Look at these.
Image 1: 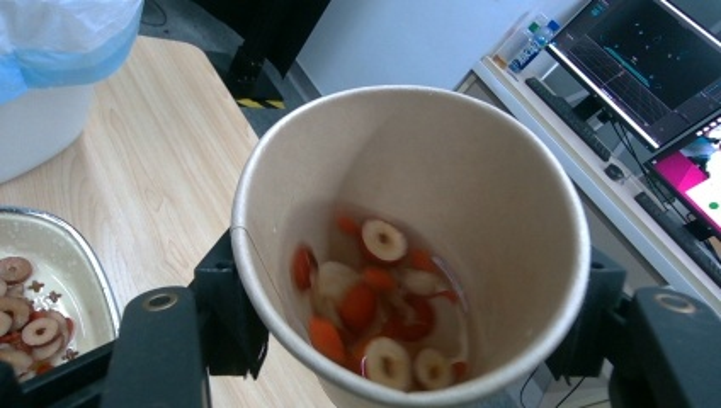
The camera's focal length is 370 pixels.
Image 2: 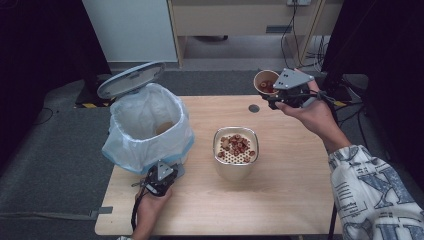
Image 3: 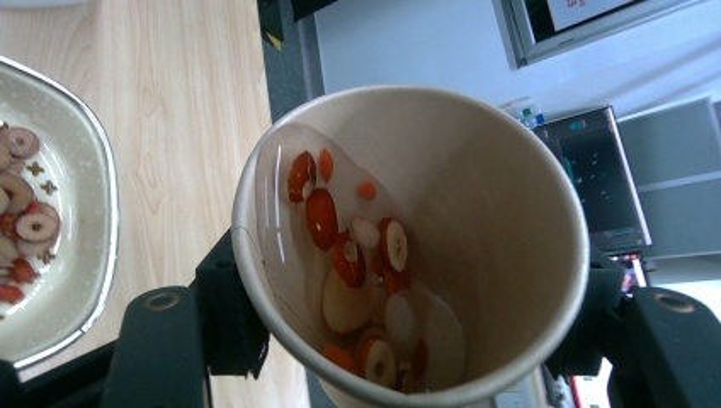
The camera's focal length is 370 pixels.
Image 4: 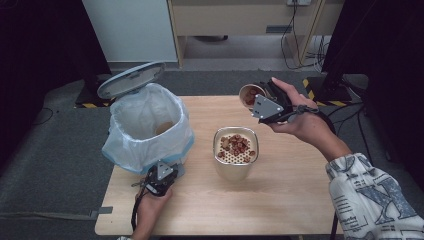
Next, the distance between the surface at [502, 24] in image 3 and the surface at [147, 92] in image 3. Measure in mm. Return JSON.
{"answer_mm": 1362}
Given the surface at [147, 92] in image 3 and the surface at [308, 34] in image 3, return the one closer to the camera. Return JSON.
{"answer": "surface at [147, 92] in image 3"}
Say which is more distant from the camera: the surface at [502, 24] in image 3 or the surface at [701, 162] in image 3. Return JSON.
{"answer": "surface at [701, 162] in image 3"}
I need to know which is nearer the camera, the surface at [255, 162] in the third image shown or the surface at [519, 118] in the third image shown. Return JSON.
{"answer": "surface at [255, 162] in the third image shown"}
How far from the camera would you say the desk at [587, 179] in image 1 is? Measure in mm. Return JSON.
{"answer_mm": 1156}
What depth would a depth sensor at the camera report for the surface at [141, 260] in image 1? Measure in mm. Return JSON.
{"answer_mm": 358}
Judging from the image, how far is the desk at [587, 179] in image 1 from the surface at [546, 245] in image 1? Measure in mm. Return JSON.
{"answer_mm": 1274}
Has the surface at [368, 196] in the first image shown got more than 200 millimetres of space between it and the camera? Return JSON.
{"answer": false}
